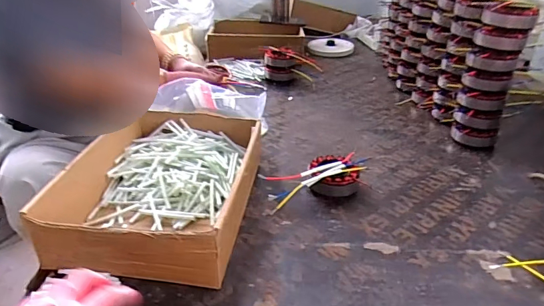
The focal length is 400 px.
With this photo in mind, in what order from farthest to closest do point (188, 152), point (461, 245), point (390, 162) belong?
1. point (390, 162)
2. point (188, 152)
3. point (461, 245)

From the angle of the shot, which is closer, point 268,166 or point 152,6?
point 268,166

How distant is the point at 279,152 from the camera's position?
77.0 centimetres

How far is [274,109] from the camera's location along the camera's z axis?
0.954 m

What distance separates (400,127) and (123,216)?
615 millimetres

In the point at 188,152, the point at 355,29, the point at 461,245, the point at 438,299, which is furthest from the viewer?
the point at 355,29

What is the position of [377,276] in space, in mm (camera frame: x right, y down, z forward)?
(136, 159, 509)

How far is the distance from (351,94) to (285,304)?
0.704 m

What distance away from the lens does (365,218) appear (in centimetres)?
61.1

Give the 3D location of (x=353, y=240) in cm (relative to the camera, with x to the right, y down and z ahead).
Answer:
(11.6, 12.5, 56.6)

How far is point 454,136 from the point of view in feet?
2.671

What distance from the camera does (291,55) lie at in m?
1.090

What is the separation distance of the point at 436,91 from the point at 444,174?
254mm

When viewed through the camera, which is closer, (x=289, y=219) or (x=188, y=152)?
(x=289, y=219)

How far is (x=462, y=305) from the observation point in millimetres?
467

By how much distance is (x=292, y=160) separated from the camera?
0.750 meters

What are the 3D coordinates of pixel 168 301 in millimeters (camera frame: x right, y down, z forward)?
(-122, 175, 465)

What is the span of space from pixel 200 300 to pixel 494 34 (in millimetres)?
663

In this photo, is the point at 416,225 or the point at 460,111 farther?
the point at 460,111

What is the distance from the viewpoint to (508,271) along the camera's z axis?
20.28 inches

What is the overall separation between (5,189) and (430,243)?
0.699 meters

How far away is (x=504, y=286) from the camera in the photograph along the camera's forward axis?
1.629ft

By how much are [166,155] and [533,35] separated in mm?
955
